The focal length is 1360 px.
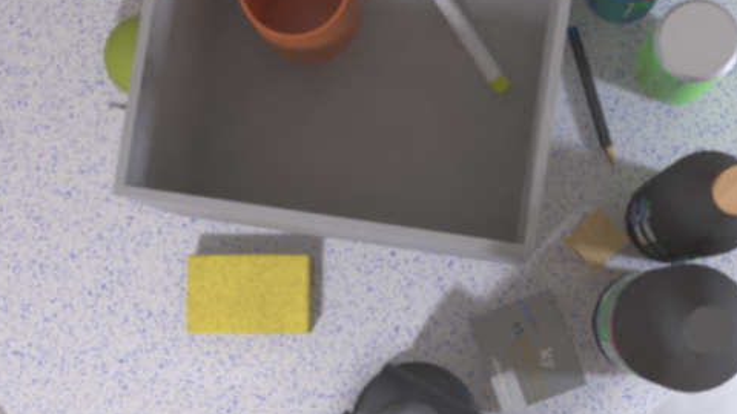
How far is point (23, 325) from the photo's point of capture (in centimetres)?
118.7

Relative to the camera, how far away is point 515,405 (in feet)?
3.693

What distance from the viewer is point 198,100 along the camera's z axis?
46.01 inches

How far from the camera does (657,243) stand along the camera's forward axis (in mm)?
1030

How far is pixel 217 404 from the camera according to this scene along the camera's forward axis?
1.170 m

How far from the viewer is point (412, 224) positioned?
116.7 centimetres

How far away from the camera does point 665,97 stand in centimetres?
112.9

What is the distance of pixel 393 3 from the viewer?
3.877ft

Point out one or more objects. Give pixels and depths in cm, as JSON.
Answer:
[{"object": "pencil", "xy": [591, 92], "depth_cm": 115.7}, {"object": "marker", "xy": [467, 34], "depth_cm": 116.1}, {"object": "block", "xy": [596, 239], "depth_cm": 112.1}]
